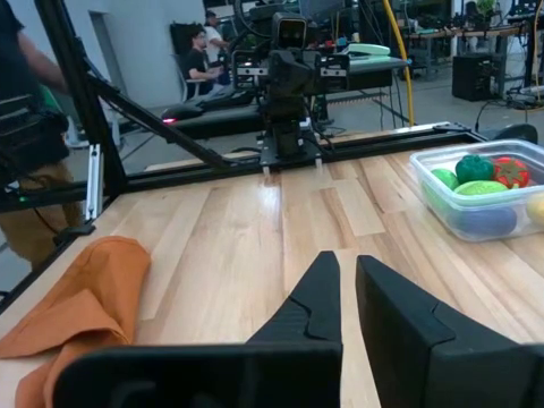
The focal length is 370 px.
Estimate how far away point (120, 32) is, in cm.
479.9
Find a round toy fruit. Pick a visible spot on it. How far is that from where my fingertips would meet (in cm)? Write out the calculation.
Where the fingertips would meet: pixel (342, 270), depth ≈ 10.9 cm
Round toy fruit: pixel (509, 168), depth ≈ 49.6 cm
Ahead = object depth - fingertip depth = 49.6 - 10.9 = 38.7 cm
Right of the fingertips ≈ 26.4 cm
Down from the fingertips ≈ -7.1 cm
Total distance = sqrt(ahead^2 + right^2 + down^2) = sqrt(38.7^2 + 26.4^2 + (-7.1)^2) = 47.4 cm
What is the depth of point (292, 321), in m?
0.067
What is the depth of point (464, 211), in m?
0.405
